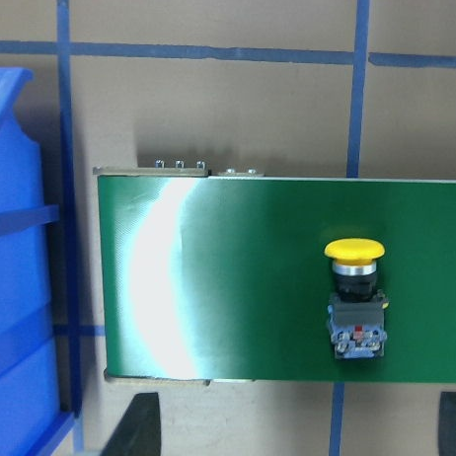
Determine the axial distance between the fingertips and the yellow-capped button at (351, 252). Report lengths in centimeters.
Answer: Estimated 15.8 centimeters.
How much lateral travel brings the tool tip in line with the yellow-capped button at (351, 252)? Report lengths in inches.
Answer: It comes to 1.7 inches to the right.
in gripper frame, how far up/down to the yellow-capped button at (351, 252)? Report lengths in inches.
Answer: It's 1.2 inches up in the gripper's frame.
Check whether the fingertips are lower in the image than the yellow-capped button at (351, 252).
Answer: Yes.
